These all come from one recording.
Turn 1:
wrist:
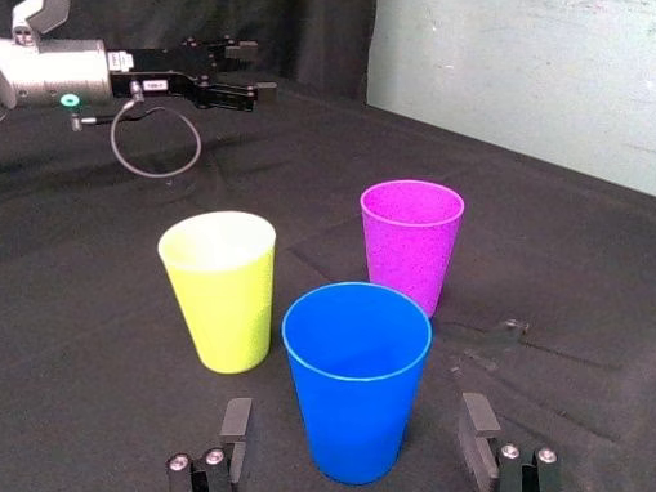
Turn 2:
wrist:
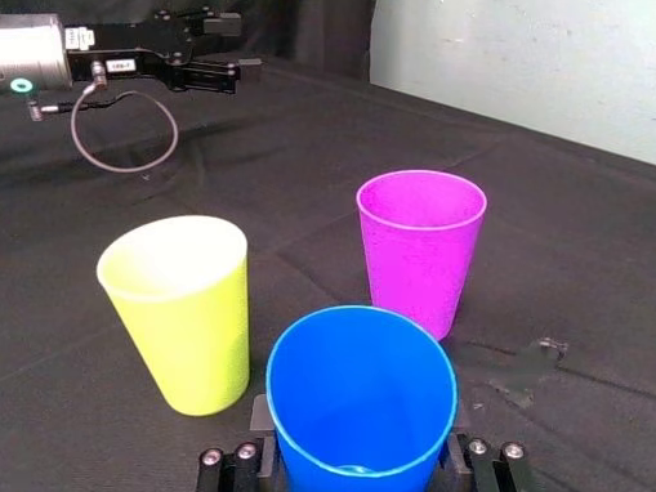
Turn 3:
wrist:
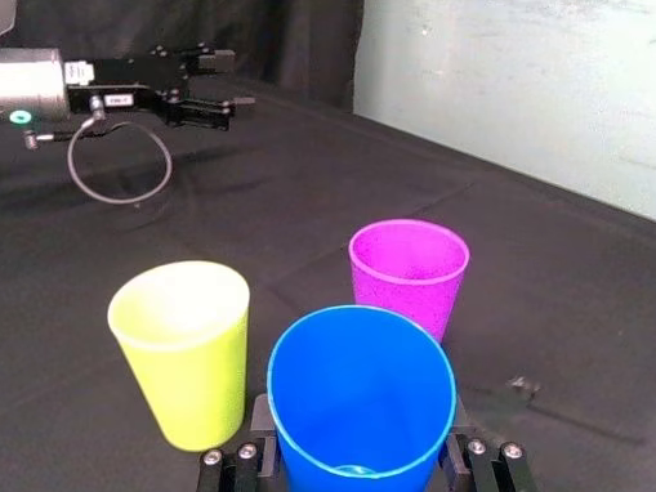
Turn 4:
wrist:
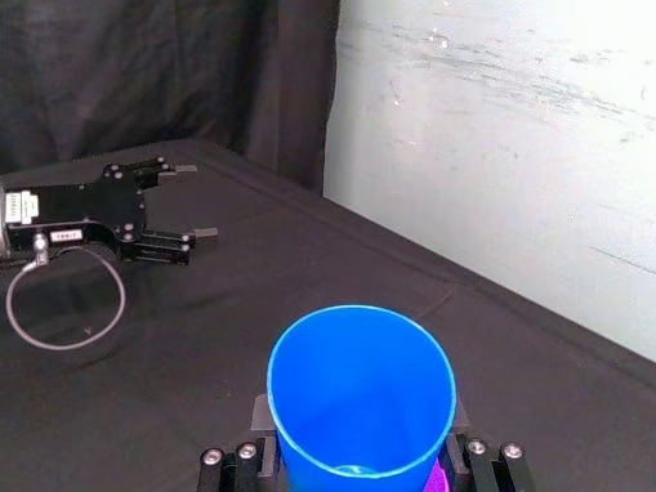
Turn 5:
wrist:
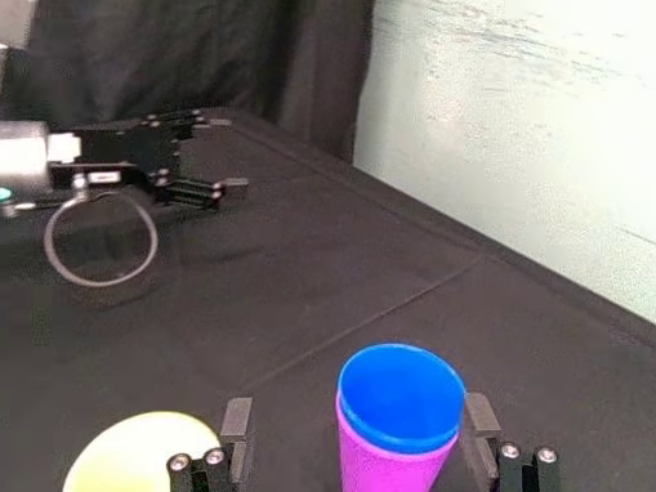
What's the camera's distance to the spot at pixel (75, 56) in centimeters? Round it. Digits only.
73
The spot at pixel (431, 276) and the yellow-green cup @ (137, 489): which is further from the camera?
spot at pixel (431, 276)
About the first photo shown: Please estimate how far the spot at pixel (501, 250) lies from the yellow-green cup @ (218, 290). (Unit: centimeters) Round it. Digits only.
26
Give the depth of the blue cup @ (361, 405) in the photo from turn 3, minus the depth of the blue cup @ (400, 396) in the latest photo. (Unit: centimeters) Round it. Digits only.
-10
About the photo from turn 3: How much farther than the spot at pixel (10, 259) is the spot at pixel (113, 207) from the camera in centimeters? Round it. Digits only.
8
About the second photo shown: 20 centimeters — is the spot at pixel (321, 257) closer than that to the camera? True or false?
False.
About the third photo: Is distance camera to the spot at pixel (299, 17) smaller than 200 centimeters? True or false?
True.
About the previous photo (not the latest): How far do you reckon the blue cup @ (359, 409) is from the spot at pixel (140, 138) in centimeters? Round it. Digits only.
76
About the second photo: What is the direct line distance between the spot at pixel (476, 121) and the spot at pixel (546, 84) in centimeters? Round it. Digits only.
30
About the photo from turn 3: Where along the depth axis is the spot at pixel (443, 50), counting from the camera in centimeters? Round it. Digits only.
90
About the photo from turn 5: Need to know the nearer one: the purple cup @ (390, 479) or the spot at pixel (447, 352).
purple cup @ (390, 479)
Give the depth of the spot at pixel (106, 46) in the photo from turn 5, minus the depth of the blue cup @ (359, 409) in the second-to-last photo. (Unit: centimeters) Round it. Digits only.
56
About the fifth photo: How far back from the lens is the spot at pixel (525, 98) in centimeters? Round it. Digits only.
77
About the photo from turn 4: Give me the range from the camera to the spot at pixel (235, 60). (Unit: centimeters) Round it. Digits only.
85
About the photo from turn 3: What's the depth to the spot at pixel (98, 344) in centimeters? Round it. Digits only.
33
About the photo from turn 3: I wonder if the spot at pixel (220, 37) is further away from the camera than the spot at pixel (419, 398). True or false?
True.
